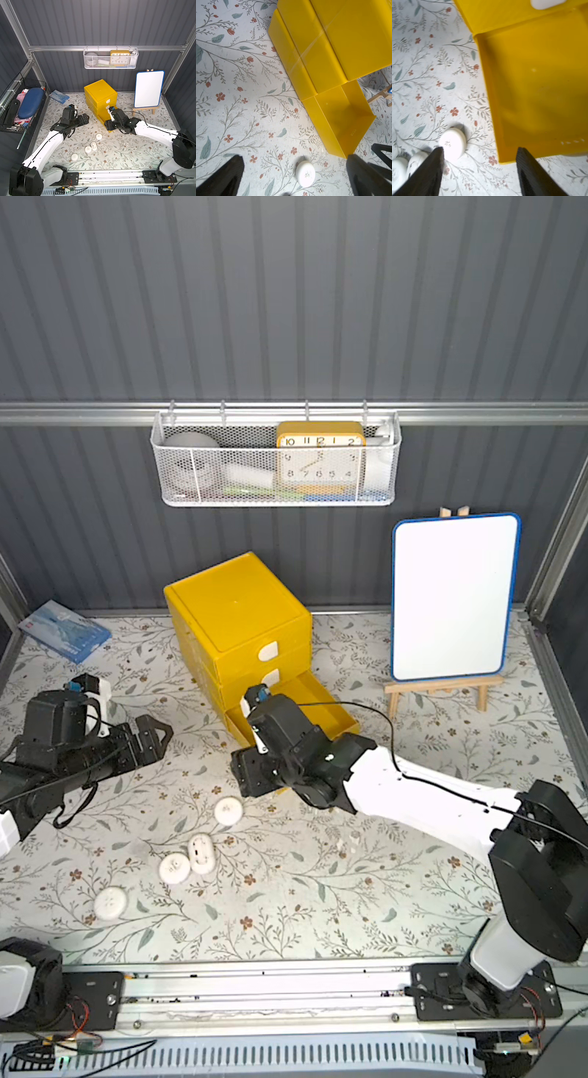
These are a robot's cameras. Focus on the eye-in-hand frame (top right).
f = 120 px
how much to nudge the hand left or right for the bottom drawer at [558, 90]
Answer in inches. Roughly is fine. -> right: 5
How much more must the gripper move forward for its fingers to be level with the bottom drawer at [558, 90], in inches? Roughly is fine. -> 5
